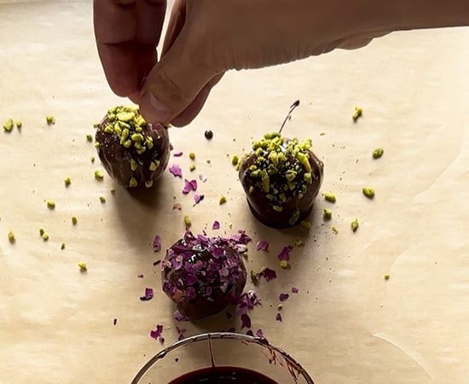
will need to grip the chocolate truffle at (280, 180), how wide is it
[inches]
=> 1.2 in
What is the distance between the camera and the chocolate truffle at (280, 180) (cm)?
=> 45.1 cm
